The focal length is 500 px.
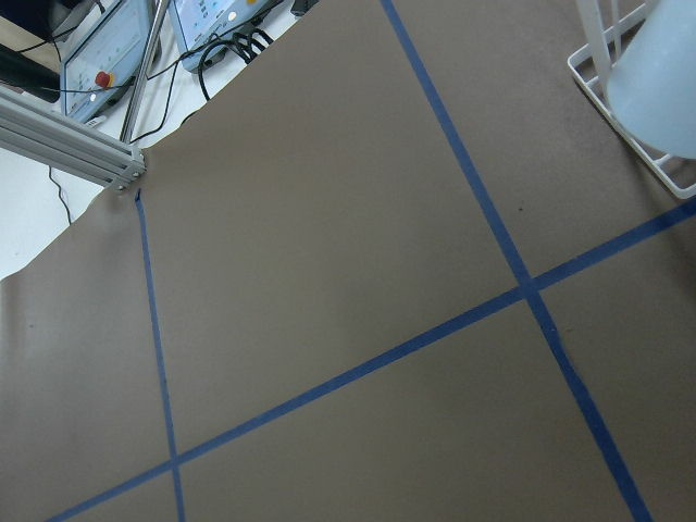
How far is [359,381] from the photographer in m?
0.416

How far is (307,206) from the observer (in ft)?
1.627

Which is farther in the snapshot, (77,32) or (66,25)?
(66,25)

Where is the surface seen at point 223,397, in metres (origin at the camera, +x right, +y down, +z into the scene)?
(-0.125, 0.137, 0.498)

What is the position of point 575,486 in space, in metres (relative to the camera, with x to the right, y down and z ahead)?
(0.141, 0.141, 0.312)

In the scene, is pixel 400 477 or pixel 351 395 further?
pixel 351 395

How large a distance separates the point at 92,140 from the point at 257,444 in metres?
0.415

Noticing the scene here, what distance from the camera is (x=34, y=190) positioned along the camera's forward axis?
43.99 inches

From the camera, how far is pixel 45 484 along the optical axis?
636 mm

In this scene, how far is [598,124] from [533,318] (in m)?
0.146

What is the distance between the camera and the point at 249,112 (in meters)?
0.581

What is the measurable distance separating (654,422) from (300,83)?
0.445 metres

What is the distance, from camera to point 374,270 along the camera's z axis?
1.424 ft

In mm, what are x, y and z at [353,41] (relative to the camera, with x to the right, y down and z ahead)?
(5, -222, 514)

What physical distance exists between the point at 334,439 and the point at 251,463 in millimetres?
96

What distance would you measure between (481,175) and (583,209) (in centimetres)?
8.3

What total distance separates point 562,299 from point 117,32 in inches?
39.96

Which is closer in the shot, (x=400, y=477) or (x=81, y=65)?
(x=400, y=477)

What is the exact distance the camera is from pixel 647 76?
0.754ft

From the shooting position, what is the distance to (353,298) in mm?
439

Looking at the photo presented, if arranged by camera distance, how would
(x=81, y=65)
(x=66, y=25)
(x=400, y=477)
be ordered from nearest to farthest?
1. (x=400, y=477)
2. (x=81, y=65)
3. (x=66, y=25)

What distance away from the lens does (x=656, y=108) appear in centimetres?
23.2

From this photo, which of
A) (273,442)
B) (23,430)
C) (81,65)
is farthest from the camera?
(81,65)
